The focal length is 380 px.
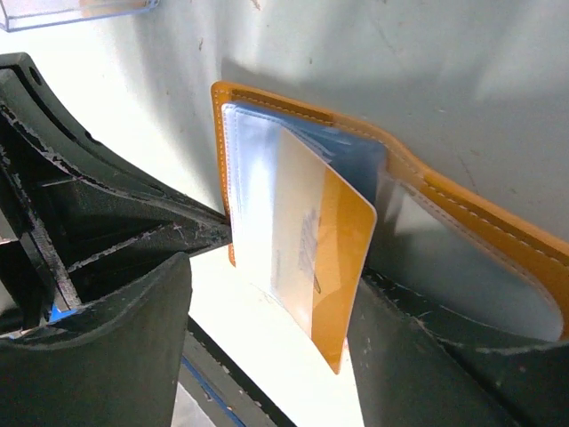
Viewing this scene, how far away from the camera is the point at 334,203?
0.408ft

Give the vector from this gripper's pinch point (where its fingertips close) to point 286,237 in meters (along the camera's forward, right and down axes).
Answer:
(0.007, 0.008, -0.008)

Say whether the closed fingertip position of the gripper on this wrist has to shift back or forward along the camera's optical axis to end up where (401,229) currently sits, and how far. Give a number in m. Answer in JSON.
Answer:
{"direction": "back", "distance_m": 0.019}

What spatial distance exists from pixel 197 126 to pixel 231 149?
4.0 centimetres

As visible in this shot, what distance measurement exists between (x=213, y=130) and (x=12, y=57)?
3.27 inches

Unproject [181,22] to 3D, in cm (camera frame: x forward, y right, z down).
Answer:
(16.3, -4.5, -8.3)

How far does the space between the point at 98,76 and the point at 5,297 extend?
158 millimetres

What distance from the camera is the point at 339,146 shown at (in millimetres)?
122

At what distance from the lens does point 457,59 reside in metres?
0.098

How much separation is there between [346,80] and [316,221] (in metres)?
0.048

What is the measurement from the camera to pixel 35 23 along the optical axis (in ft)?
0.449

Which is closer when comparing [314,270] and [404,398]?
[404,398]

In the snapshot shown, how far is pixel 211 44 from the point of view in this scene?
15.6 cm

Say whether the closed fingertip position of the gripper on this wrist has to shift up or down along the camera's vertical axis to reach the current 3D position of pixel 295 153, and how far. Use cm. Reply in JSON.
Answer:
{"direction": "up", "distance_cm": 3.8}

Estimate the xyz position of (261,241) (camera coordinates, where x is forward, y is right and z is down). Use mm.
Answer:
(174, -11, 13)

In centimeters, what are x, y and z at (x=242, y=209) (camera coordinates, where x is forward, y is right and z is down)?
(17.2, -1.9, -0.2)

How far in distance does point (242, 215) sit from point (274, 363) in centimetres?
11.7

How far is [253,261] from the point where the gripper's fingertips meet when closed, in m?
0.040

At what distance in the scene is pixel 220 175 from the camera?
0.619ft

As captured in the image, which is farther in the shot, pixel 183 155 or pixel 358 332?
pixel 183 155

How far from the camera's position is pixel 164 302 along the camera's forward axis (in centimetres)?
10.6

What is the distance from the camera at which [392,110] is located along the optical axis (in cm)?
11.5

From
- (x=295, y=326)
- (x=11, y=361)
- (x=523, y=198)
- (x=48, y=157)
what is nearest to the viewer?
(x=11, y=361)

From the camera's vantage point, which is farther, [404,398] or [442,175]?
[442,175]

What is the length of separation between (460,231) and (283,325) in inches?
4.93

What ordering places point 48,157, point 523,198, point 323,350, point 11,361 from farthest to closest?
1. point 323,350
2. point 48,157
3. point 523,198
4. point 11,361

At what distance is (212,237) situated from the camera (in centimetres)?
19.1
